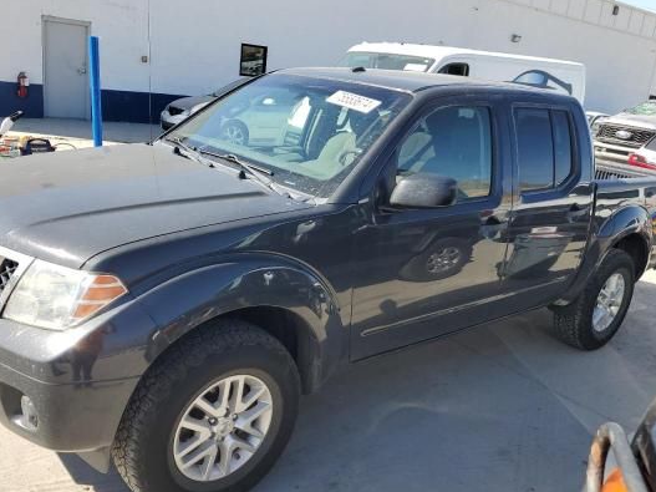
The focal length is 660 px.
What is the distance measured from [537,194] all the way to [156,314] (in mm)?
2473

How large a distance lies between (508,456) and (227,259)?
6.49 feet

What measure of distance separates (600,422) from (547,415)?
32 centimetres

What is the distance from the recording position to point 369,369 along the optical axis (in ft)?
14.0

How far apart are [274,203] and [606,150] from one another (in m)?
8.12

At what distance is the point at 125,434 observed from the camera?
2.46m

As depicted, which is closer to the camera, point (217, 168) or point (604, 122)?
point (217, 168)

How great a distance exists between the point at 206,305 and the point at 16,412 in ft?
2.61

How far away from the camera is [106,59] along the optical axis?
1443 centimetres

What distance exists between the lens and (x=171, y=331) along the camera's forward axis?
2.37m

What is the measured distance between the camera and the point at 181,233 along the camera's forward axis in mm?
2493

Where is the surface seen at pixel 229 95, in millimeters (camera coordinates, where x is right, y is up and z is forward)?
(-617, 944, 4122)

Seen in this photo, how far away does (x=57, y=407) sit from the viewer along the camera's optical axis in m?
2.23

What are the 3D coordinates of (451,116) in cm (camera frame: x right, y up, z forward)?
(65, 68, 348)

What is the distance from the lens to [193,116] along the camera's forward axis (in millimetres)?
4087

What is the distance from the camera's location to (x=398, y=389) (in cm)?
405

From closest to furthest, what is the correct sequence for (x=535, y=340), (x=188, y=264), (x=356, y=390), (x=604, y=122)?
(x=188, y=264)
(x=356, y=390)
(x=535, y=340)
(x=604, y=122)

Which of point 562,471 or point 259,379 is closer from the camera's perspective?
point 259,379

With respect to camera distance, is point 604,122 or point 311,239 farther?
point 604,122

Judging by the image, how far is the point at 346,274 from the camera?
9.78 feet

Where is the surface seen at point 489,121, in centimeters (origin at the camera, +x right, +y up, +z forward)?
(89, 69, 367)

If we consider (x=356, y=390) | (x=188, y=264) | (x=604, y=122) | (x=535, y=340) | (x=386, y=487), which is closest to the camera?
(x=188, y=264)

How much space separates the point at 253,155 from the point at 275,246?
0.85 meters
